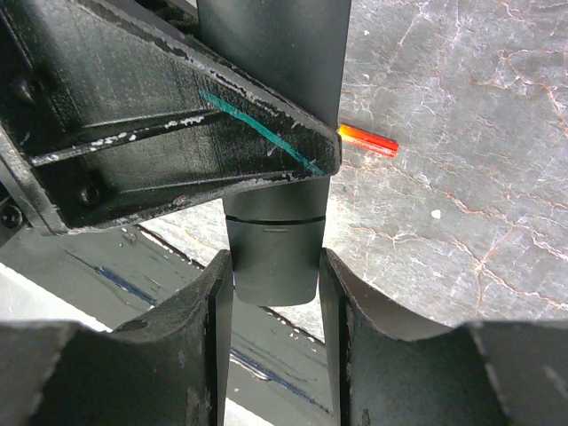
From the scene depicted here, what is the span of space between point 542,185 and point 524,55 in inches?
3.50

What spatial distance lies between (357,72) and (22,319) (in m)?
0.392

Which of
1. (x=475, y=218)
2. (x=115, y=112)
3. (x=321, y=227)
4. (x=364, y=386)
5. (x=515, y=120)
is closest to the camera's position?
(x=364, y=386)

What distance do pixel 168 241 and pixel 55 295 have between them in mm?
138

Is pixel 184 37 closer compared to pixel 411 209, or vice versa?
pixel 184 37

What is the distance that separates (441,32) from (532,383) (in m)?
0.239

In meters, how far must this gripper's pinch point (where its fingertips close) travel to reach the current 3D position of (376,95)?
0.145

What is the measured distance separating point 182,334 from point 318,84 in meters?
0.071

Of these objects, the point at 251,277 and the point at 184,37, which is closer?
the point at 184,37

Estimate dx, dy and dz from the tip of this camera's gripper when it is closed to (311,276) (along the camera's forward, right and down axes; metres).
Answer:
(0.000, 0.015, 0.009)

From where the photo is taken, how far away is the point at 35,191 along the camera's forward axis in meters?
0.088

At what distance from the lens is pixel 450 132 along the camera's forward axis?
0.236 metres

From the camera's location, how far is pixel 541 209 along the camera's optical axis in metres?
0.245

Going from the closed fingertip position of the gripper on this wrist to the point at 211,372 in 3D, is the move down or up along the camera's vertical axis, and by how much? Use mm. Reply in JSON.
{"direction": "down", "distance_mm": 20}

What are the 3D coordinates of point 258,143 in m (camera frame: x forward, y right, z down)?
(0.097, -0.007, -0.020)

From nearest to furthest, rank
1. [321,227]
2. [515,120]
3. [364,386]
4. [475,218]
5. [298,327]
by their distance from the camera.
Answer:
[364,386] < [321,227] < [515,120] < [475,218] < [298,327]

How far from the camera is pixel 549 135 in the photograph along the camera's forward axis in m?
0.228

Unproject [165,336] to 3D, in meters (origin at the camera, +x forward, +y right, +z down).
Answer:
(0.060, -0.020, 0.021)

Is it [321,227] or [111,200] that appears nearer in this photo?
[111,200]

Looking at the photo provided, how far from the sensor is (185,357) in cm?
6.1

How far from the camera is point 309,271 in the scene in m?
0.148

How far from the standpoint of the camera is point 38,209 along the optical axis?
91mm

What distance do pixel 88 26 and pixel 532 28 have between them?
0.805 ft

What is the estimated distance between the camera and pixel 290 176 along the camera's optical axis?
102 mm

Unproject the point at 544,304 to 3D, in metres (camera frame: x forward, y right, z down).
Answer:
(0.270, 0.207, 0.072)

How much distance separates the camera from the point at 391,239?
0.881 feet

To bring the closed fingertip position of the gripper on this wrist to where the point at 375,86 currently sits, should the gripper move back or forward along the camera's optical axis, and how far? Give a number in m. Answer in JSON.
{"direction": "forward", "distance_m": 0.083}
